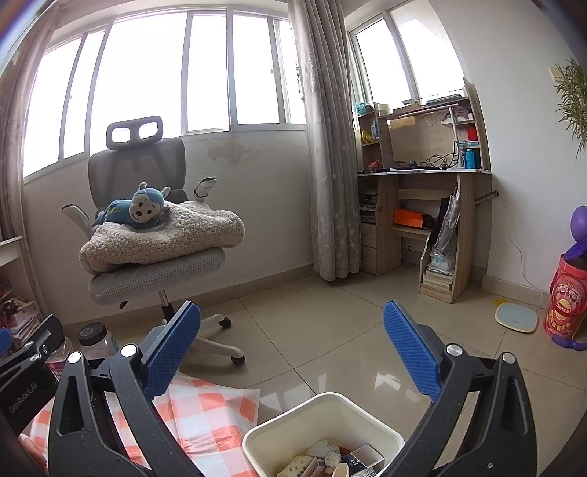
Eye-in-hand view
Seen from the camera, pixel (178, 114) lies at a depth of 3.8 feet.
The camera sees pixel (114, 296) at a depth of 1.5 feet.
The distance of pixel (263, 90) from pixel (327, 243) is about 3.8 feet.
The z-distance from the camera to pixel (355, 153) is 4.6 feet.
